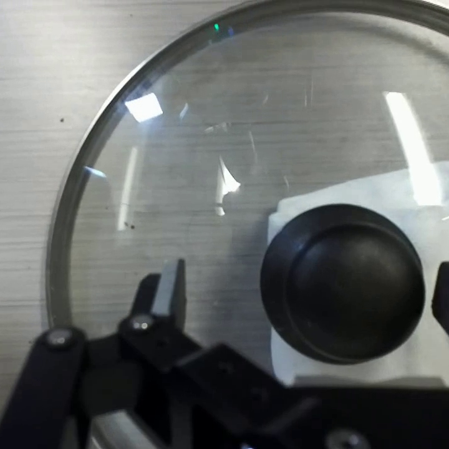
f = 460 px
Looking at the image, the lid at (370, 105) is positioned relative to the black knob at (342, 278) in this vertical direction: up.
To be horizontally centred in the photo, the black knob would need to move left.
